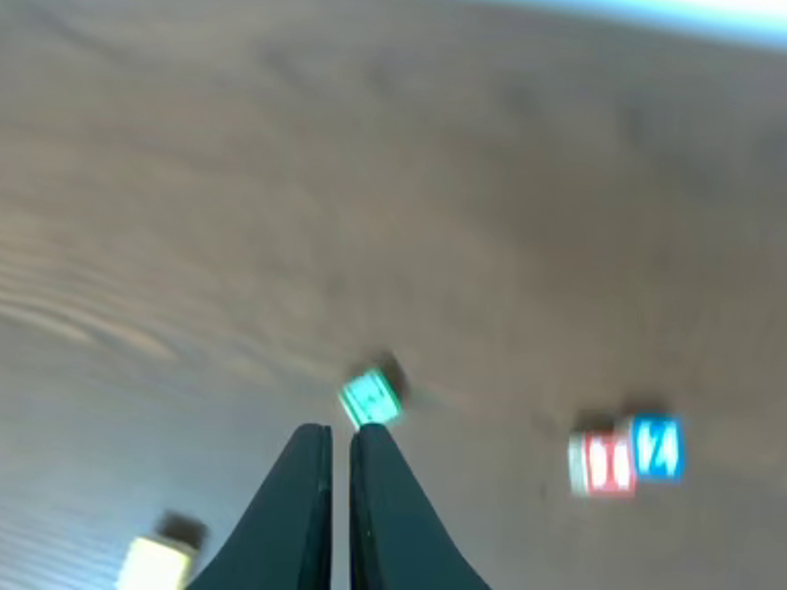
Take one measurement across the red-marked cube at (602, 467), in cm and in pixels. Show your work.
Real span ≈ 3.8 cm
Edge pixels: (602, 432), (602, 496)
Span in the image = 496 - 432 = 64 px
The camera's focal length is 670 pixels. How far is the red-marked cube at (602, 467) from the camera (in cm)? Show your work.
Depth = focal length · real span / span in the image = 670 · 3.8 / 64 = 39.8 cm
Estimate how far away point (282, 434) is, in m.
0.439
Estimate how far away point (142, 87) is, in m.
0.525
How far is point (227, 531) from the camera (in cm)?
42.1
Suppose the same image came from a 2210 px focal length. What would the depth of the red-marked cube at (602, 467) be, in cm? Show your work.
Depth = focal length · real span / span in the image = 2210 · 3.8 / 64 = 131.2 cm
